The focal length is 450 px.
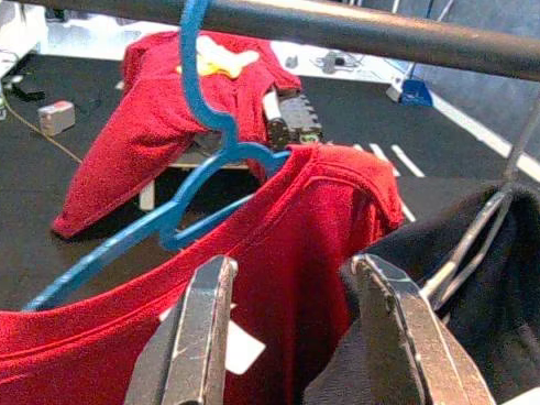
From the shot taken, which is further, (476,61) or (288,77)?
(288,77)

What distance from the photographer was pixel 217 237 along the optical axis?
0.798 feet

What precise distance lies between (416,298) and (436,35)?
15.7 cm

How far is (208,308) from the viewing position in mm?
84

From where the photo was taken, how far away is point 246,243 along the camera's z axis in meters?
0.250

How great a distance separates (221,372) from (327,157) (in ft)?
0.635

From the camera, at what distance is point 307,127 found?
4.214 feet

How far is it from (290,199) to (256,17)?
0.338 ft

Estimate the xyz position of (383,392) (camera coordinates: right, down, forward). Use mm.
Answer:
(22, 37, 86)

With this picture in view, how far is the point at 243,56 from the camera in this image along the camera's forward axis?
1.401m

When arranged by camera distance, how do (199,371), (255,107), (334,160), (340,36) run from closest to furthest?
(199,371) → (340,36) → (334,160) → (255,107)

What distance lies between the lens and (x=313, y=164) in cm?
25.4

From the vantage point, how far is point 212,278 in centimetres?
9.6

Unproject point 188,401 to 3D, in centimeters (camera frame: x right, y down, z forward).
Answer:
(-1.2, 3.0, 6.7)

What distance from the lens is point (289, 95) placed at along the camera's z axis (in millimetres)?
1403

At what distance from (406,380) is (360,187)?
21.9cm

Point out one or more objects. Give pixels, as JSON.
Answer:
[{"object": "blue hanger", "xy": [193, 89]}, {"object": "red shirt", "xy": [78, 387]}]

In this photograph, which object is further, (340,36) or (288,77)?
(288,77)
